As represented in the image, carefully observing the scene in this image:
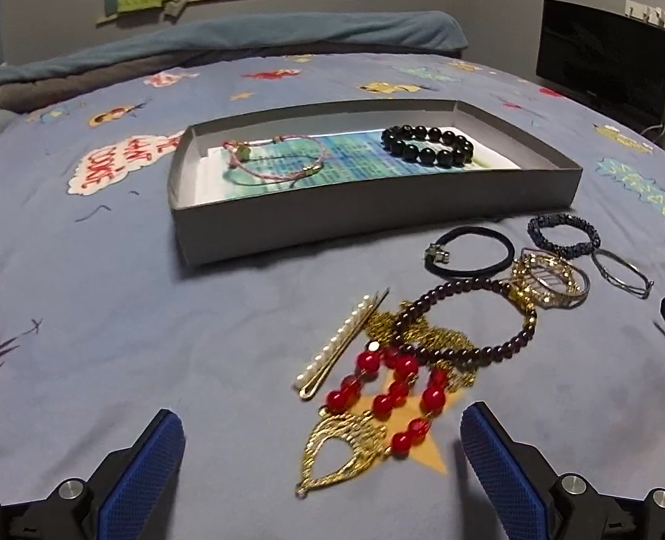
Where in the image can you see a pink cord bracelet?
(273, 157)

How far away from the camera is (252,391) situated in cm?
12.9

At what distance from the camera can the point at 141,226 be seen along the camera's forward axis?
227mm

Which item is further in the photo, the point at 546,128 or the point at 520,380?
the point at 546,128

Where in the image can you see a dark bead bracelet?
[465, 323]

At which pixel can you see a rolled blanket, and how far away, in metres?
[234, 45], 0.956 metres

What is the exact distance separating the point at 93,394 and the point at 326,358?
0.326 feet

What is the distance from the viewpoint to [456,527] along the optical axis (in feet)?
0.291

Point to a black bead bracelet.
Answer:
(426,145)

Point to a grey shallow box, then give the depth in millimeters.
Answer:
(370, 216), 202 millimeters

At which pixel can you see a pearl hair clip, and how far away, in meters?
(338, 346), 0.144 meters

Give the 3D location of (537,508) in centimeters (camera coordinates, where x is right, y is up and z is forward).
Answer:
(4.5, -5.0, 5.7)

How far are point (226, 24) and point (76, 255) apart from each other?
1082mm

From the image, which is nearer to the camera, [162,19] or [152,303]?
[152,303]

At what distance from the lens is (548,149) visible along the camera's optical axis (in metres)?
0.265

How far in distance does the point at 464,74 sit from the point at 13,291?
0.946m

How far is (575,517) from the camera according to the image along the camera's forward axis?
0.049m

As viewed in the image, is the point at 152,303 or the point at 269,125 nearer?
the point at 152,303

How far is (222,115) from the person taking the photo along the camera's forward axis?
1.465 ft

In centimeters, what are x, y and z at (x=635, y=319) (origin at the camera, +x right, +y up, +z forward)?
(17.2, -2.2, 15.2)

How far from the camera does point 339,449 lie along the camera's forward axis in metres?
0.112

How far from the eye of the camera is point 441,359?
13.8 centimetres

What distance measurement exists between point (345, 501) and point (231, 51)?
1.197 metres
